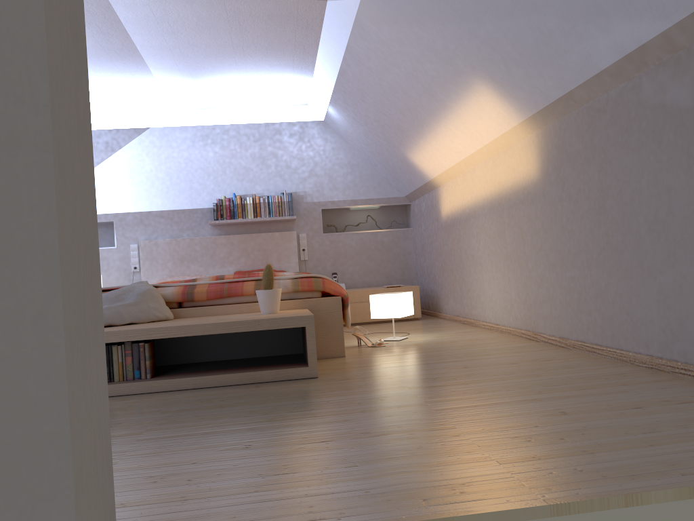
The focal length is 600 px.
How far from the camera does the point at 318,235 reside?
662 cm

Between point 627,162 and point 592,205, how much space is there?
350mm

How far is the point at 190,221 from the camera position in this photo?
6.46 metres

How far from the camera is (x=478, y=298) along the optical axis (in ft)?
15.5

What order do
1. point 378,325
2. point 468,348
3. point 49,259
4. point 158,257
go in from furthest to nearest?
point 158,257
point 378,325
point 468,348
point 49,259

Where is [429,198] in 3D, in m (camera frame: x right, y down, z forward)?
(0.82, -0.62, 5.96)

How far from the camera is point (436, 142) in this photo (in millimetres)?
4768

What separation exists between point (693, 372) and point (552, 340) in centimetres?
118

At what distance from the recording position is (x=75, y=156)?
104cm

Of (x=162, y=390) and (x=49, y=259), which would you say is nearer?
(x=49, y=259)

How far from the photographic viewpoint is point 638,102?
2.54 metres

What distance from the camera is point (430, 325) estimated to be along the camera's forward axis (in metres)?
5.11

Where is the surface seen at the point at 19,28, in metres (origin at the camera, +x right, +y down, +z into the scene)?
(-0.50, -0.36, 0.93)

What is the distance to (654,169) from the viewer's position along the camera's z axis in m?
2.46

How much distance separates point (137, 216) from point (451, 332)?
3691 mm

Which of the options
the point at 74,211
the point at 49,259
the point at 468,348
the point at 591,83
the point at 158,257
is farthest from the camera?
the point at 158,257

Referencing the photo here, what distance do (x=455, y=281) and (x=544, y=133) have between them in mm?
2103

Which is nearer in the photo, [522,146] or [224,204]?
[522,146]

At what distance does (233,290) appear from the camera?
11.8 feet

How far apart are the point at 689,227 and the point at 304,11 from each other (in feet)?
10.0

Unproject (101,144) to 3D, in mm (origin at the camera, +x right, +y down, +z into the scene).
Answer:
(-2598, -1226, 6374)

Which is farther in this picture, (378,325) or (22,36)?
(378,325)

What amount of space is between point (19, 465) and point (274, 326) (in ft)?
6.54
